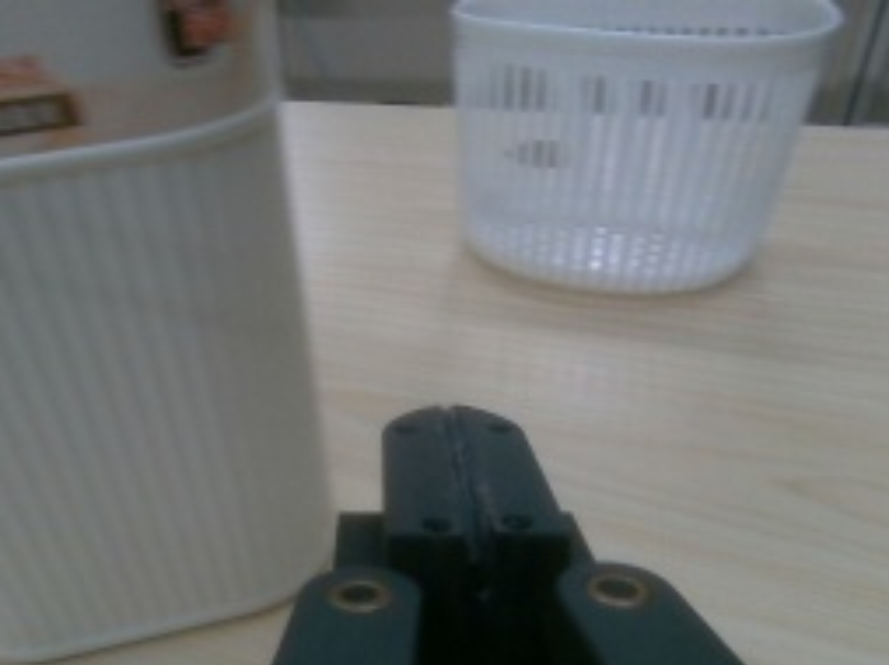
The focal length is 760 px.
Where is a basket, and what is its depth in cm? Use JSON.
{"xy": [631, 148], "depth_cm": 26.6}
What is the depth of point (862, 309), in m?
0.288
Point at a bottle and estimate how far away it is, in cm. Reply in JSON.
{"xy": [22, 334], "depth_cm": 13.4}
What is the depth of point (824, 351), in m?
0.267
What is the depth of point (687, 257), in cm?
28.8
